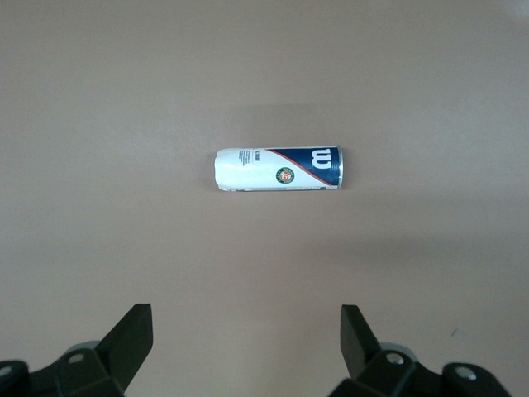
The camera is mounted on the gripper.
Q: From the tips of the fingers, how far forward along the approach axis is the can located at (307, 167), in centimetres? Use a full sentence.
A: Depth-wise, along the approach, the can located at (307, 167) lies in front of the fingers by 36.4 centimeters.
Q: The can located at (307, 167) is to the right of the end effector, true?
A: yep
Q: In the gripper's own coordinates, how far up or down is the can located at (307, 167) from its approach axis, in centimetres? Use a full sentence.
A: In the gripper frame, the vertical correction needed to align with the can located at (307, 167) is 8.7 centimeters up.
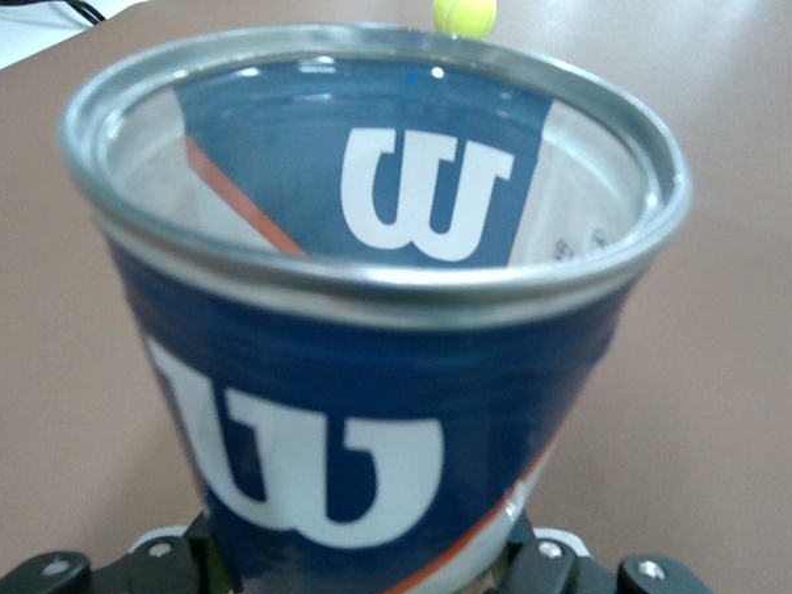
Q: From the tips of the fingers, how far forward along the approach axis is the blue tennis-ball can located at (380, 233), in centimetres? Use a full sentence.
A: Depth-wise, along the approach, the blue tennis-ball can located at (380, 233) lies in front of the fingers by 0.7 centimeters.
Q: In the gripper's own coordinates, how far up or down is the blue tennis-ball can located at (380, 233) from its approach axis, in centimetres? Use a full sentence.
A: In the gripper frame, the vertical correction needed to align with the blue tennis-ball can located at (380, 233) is 9.0 centimeters up.
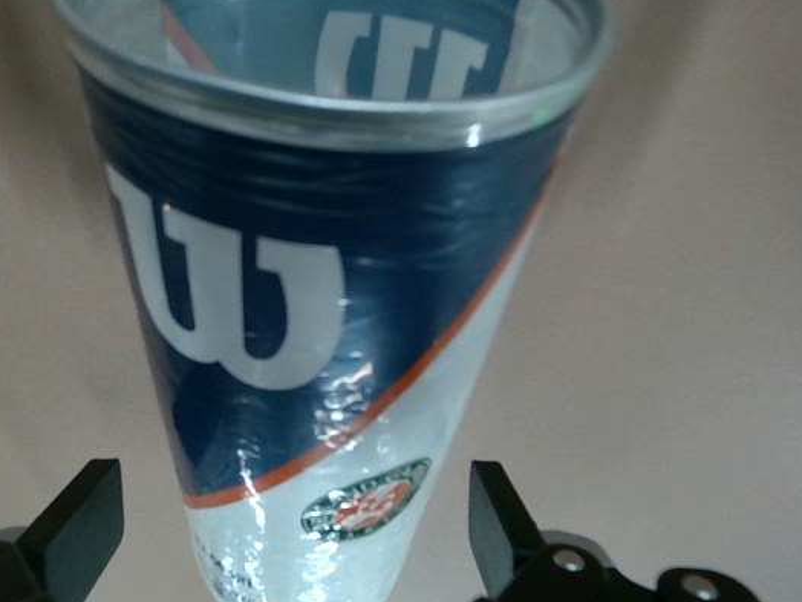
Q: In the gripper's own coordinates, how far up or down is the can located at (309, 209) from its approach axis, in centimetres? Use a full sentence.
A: In the gripper frame, the vertical correction needed to align with the can located at (309, 209) is 7.7 centimeters up.
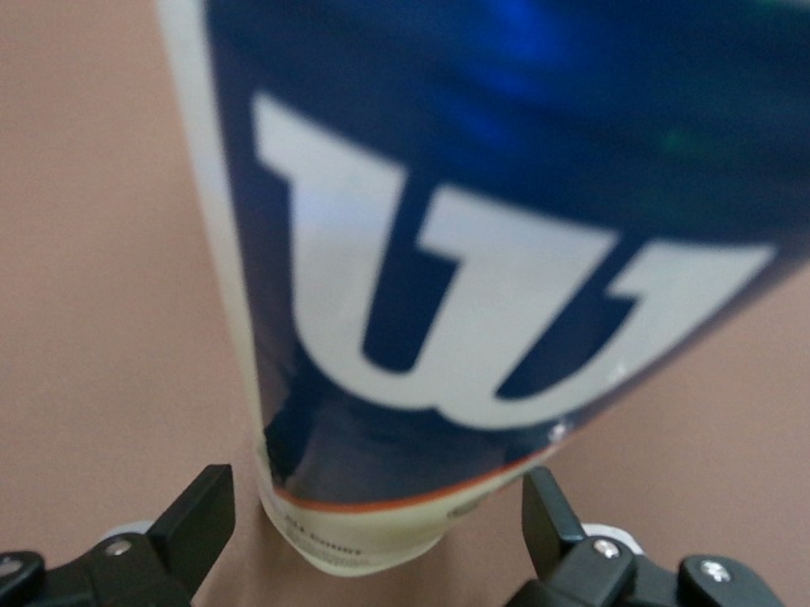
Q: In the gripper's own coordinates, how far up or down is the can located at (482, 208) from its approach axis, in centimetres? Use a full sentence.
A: In the gripper frame, the vertical correction needed to align with the can located at (482, 208) is 8.9 centimeters up.
